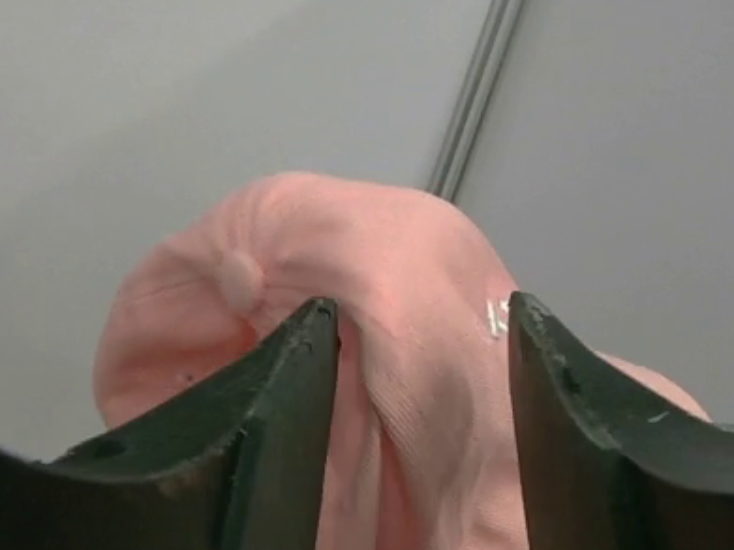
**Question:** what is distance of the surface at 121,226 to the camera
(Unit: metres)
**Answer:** 0.640 metres

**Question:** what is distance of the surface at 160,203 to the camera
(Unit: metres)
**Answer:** 0.655 metres

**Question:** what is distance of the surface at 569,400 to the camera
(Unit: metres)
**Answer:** 0.090 metres

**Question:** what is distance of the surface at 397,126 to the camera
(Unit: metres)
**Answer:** 0.816 metres

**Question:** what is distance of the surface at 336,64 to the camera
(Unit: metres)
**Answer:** 0.710 metres

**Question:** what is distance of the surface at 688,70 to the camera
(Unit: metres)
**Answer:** 0.690 metres

